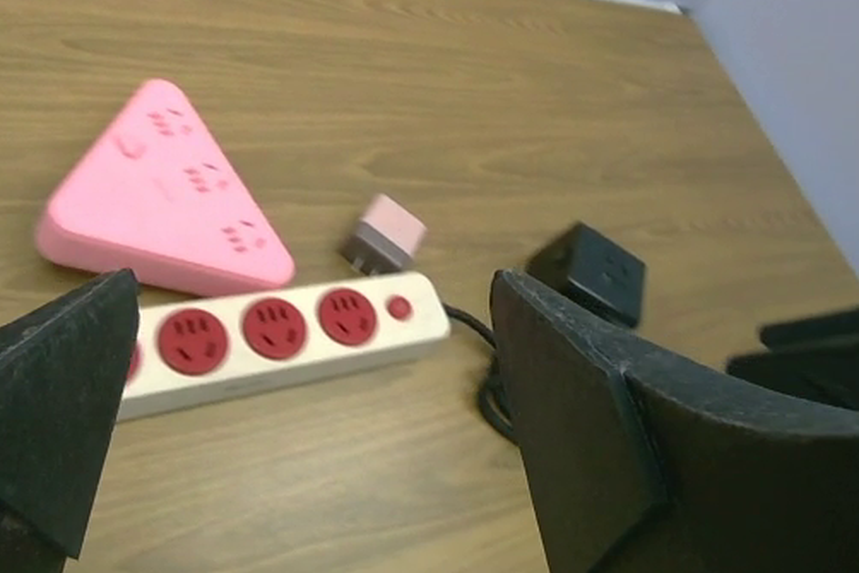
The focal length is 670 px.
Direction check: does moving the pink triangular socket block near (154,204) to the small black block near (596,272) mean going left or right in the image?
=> Right.
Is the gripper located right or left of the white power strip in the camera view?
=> Right.
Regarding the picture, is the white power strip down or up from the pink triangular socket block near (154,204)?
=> Down.
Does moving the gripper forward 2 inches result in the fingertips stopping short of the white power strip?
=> Yes.
